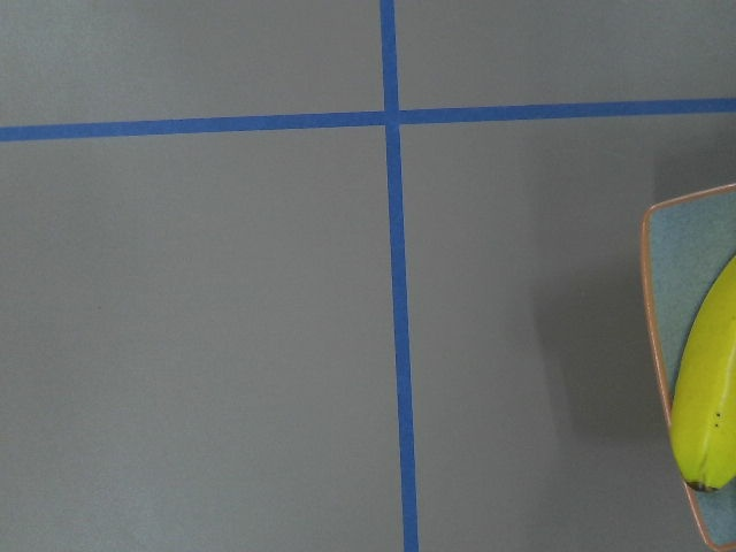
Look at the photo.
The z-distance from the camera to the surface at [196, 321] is 37.2 cm.
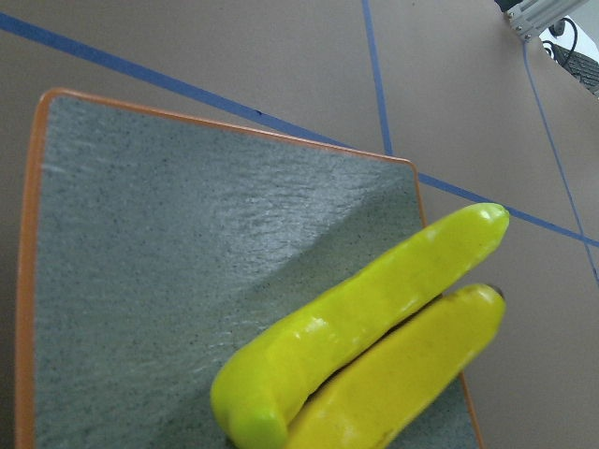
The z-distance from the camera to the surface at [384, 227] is 24.3 cm.
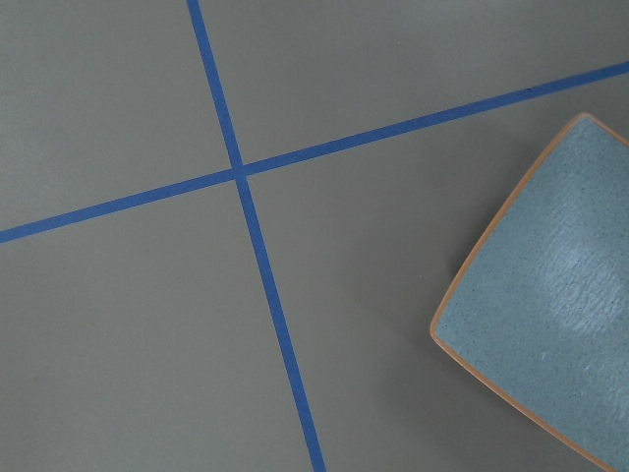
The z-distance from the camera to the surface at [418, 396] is 38.5 cm.
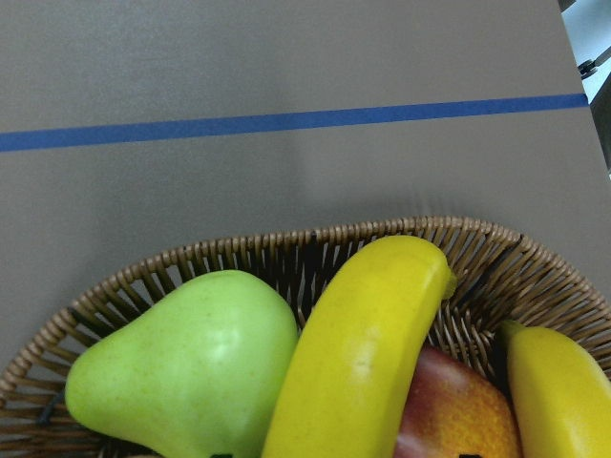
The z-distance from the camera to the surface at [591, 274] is 27.2 cm.
